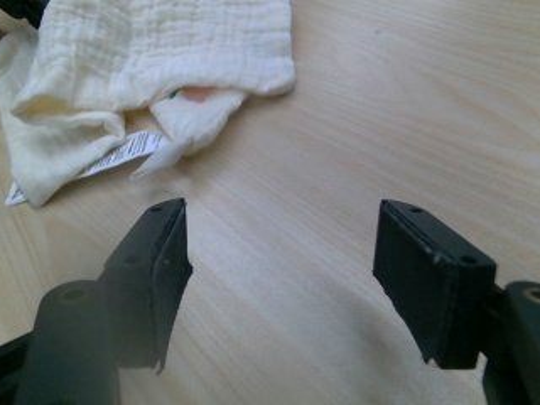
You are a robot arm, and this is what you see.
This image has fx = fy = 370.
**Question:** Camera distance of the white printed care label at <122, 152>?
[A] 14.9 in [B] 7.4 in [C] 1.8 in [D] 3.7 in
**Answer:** [B]

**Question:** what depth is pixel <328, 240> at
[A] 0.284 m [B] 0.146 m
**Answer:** [B]

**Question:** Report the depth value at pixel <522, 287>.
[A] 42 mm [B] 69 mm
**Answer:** [B]

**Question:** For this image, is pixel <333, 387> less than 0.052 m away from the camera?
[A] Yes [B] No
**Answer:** [B]

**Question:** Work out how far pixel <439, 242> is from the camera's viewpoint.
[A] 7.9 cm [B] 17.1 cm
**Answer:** [A]

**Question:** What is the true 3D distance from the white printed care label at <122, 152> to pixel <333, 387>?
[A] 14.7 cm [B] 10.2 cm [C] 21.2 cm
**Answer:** [A]

